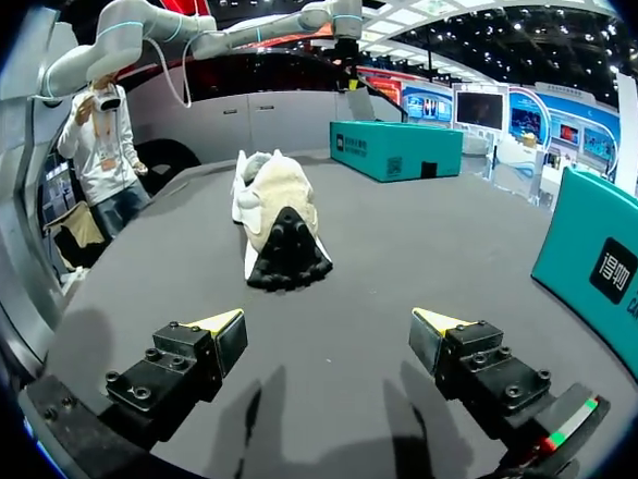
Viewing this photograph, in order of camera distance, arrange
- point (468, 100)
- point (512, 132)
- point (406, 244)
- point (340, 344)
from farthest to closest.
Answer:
point (468, 100) → point (512, 132) → point (406, 244) → point (340, 344)

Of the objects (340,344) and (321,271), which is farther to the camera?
(321,271)

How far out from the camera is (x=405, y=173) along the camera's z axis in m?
0.534

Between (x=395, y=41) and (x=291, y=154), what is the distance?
6.612 m

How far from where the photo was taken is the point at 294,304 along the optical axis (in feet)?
0.682

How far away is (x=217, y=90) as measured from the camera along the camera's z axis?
1.990 m

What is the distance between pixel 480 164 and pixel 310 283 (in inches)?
229.07

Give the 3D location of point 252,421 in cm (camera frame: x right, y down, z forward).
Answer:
(-4.4, 11.7, 10.9)

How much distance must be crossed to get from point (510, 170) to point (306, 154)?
17.954 feet

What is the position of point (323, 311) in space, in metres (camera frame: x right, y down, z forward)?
(0.004, 0.064, 0.197)

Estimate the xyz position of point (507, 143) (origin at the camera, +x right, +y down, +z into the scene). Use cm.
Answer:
(452.4, -227.6, 377.9)

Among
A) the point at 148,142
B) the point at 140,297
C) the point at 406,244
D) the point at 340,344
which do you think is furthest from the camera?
the point at 148,142

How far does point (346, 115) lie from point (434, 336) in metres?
2.930

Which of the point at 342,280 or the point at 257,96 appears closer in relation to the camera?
the point at 342,280

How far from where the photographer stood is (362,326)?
0.181 metres

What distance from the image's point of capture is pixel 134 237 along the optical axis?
13.34 inches

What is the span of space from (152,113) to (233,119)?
1.018 meters

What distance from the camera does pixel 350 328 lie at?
0.590 ft

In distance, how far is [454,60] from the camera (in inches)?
170.35

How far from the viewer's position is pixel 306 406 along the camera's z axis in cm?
12.1

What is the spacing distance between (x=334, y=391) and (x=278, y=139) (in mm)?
2673

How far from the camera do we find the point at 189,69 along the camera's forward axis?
1764 millimetres

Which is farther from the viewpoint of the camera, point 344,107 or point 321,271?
point 344,107
